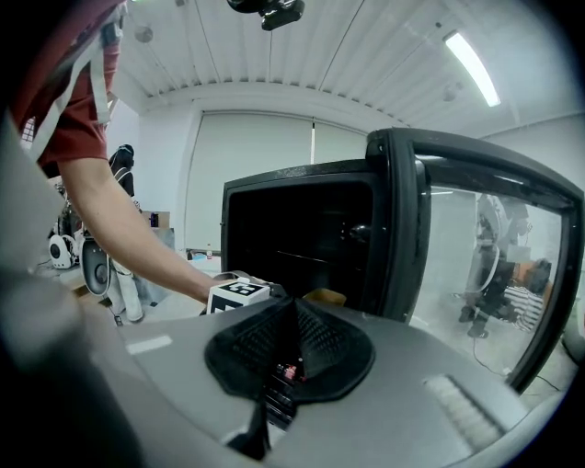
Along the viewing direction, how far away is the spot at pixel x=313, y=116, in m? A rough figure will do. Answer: 1.78 meters.
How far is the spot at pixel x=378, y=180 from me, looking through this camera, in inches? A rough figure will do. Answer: 6 inches.
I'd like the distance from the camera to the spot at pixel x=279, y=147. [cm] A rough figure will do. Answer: 177 centimeters.
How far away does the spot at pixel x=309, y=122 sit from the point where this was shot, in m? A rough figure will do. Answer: 1.81 meters.
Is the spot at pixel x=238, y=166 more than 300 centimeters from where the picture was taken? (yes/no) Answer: No.
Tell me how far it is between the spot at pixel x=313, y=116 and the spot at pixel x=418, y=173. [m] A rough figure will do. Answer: 2.49 meters.
